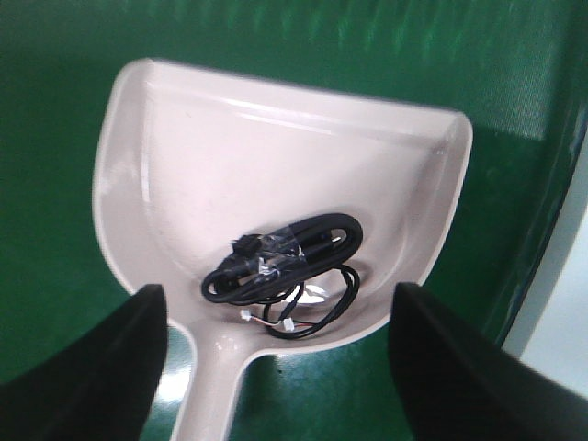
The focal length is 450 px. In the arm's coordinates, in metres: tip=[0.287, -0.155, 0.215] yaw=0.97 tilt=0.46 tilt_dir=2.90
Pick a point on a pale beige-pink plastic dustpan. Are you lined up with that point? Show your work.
Pale beige-pink plastic dustpan: pixel (211, 156)
Spot straight below the gripper: (323, 263)
Error right in the picture: about -0.083 m
Error up in the picture: about 0.074 m
Picture right, in the arm's axes = (cos(yaw), sin(yaw)) = (cos(0.97), sin(0.97)) = (0.565, 0.825)
Picture up, in the arm's axes = (-sin(yaw), cos(yaw)) = (-0.825, 0.565)
Move = error right * picture right + error up * picture up = -0.083 * (0.565, 0.825) + 0.074 * (-0.825, 0.565) = (-0.108, -0.027) m
New position = tip + move = (0.287, -0.155) + (-0.108, -0.027) = (0.179, -0.182) m
Distance to move = sqrt((-0.108)^2 + (-0.027)^2) = 0.111 m
Lined up (within 0.02 m)? 0.111 >= 0.02, so no
